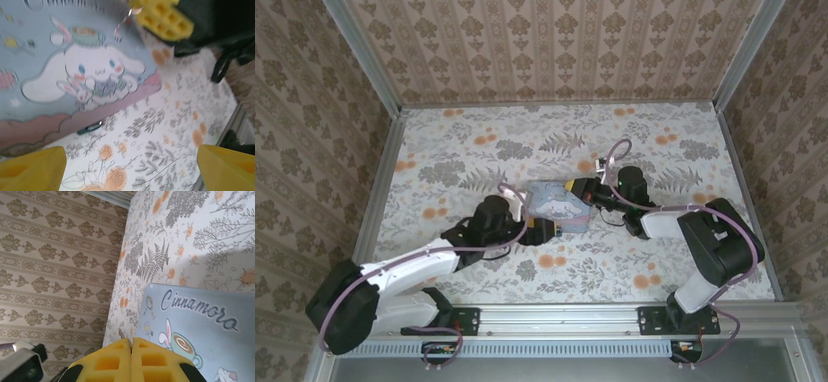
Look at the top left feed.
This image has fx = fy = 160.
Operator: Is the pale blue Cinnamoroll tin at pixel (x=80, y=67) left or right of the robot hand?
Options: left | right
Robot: left
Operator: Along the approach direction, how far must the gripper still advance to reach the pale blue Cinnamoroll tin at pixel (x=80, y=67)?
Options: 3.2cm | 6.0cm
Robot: 6.0cm
